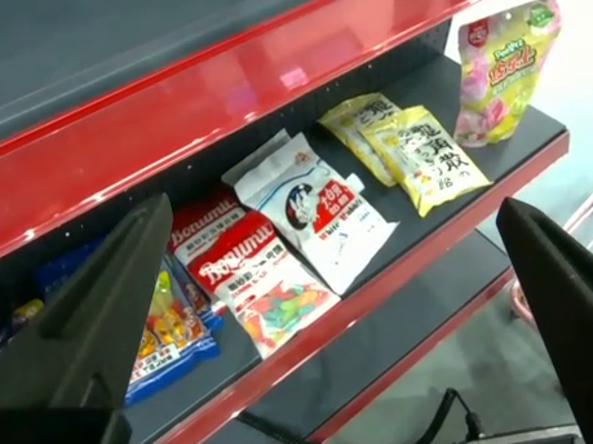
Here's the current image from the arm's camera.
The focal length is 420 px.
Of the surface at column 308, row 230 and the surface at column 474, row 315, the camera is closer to the surface at column 308, row 230.
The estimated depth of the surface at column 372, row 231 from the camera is 0.602 m.
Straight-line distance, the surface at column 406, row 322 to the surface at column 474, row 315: 0.222 m.
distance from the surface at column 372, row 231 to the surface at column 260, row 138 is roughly 0.249 m
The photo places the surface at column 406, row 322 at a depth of 0.946 m.
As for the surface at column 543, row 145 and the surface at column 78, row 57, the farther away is the surface at column 543, row 145.
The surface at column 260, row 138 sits 0.705 m from the camera.
